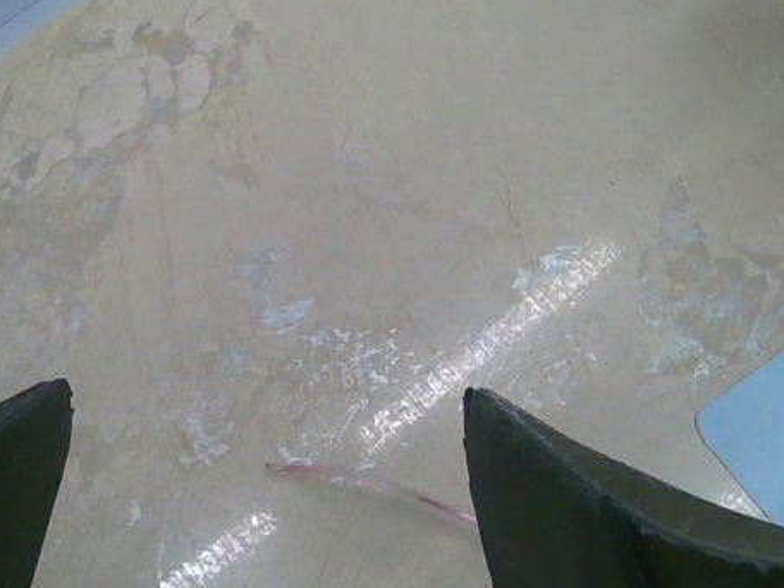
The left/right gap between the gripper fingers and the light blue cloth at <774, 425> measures 25 centimetres to the right.
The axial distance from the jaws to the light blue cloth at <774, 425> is 9 centimetres.
